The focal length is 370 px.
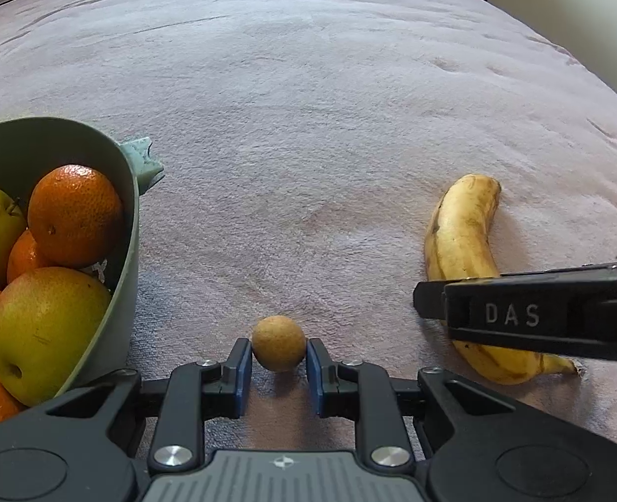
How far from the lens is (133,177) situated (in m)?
0.13

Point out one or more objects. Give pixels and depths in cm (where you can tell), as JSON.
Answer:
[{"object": "pink blanket", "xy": [306, 102], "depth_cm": 31.3}, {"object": "small round tan fruit", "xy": [279, 343], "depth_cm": 14.6}, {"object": "green colander", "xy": [122, 246]}]

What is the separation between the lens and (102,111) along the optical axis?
29.0 centimetres

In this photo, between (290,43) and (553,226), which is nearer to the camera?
(553,226)

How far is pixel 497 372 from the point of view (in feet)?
0.52

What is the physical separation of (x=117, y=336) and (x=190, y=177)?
15.8cm

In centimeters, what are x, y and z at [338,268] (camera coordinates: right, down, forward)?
(1.6, 1.0, 20.5)

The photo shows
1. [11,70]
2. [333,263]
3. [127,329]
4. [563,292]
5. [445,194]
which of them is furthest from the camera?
[11,70]

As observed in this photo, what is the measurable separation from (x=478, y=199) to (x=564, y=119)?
0.33m

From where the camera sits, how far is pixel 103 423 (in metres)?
0.06

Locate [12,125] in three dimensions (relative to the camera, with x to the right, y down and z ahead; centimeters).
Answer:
(-16.6, -7.3, 15.2)

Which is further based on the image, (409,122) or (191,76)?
(191,76)

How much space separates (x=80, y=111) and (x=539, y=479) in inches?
15.66

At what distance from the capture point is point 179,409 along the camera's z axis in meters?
0.07

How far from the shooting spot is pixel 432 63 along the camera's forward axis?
1.366ft

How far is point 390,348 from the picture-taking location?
7.00 inches

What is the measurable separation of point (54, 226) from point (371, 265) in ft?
0.54

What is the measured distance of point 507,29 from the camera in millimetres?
717
